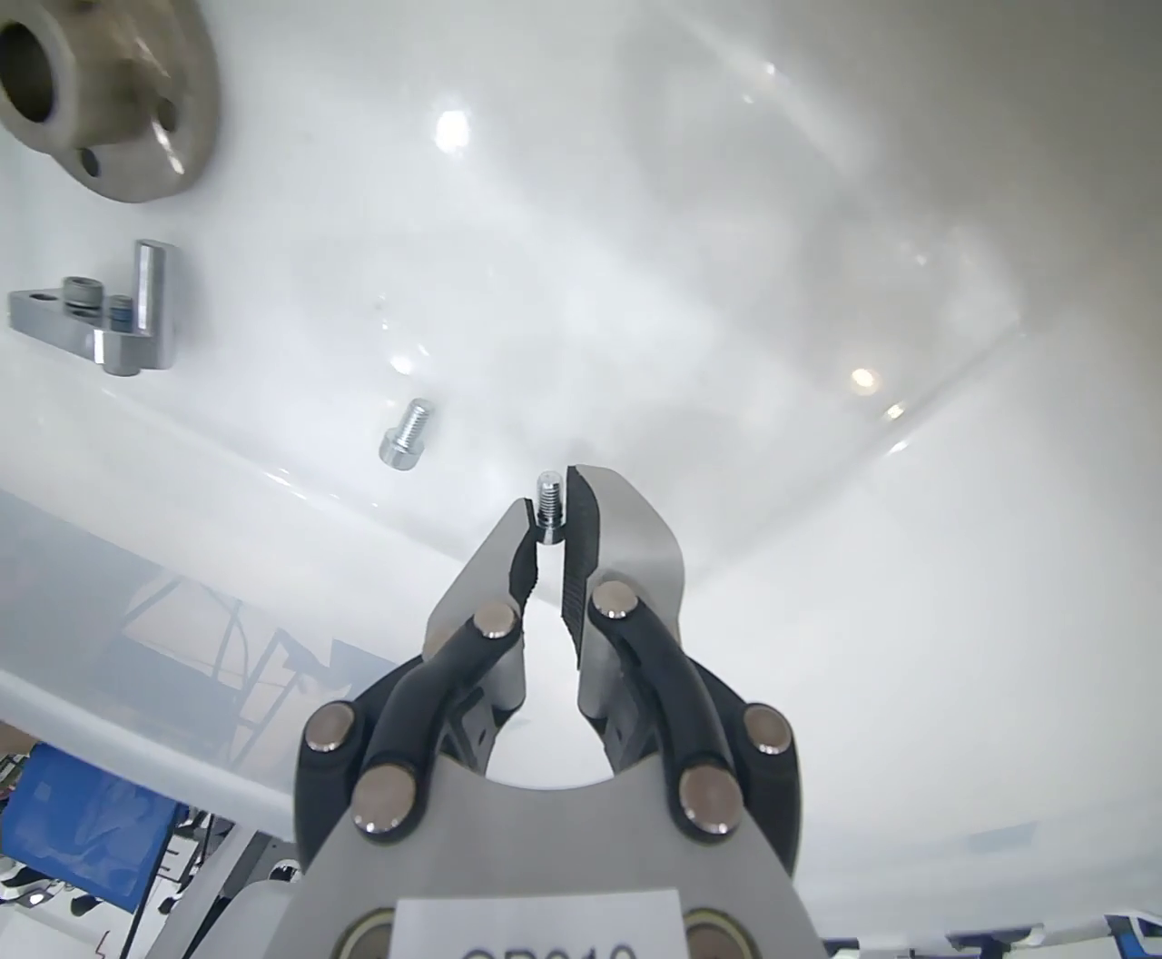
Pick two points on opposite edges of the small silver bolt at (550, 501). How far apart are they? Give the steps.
True size ≈ 2.1 cm
Endpoints: (550, 470), (550, 545)
Size in the image = 545 - 470 = 75 px
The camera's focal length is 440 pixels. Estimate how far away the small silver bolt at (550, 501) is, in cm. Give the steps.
Depth = focal length · true size / size in the image = 440 · 2.1 / 75 = 12.3 cm
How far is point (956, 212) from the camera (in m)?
0.086
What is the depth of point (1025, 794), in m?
0.257
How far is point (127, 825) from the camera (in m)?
0.914
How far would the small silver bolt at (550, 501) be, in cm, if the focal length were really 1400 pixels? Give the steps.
Depth = focal length · true size / size in the image = 1400 · 2.1 / 75 = 39.2 cm
